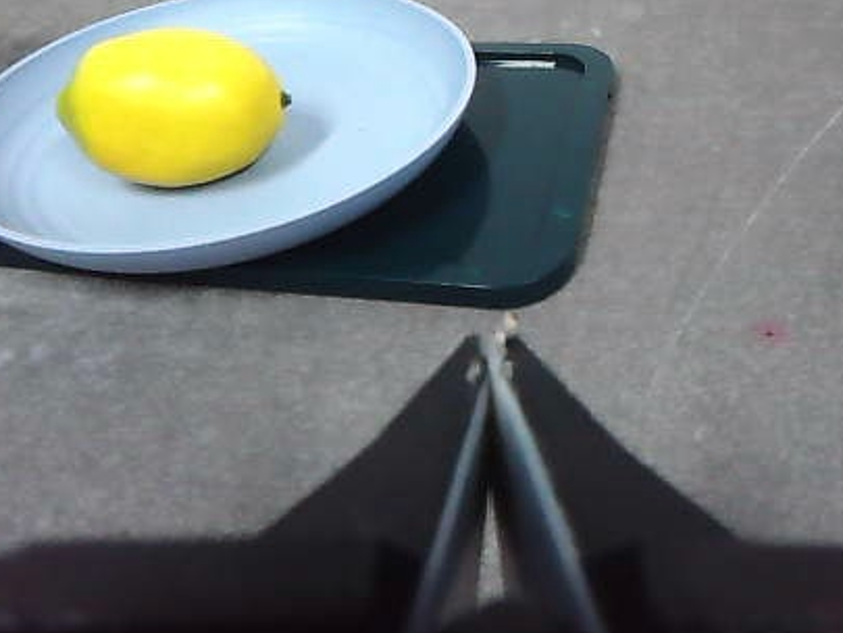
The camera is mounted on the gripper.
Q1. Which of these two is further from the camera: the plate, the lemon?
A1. The plate.

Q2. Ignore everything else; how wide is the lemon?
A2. ~3.0 inches.

